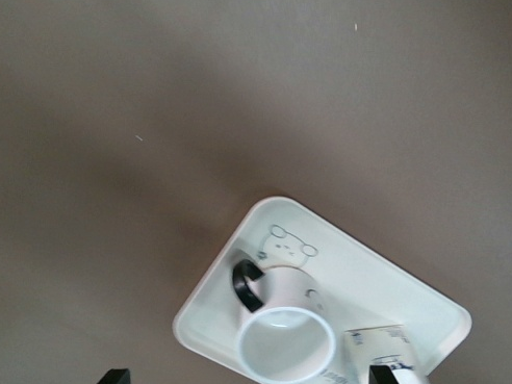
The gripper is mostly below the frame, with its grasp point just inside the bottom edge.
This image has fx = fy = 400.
Find the left/right offset of the cup relative to the tips of the gripper. In centimetres, please. Answer: 2.1 cm right
Determine the axial distance between the fingertips and the cup. In centimetres, please. Answer: Around 28.8 cm
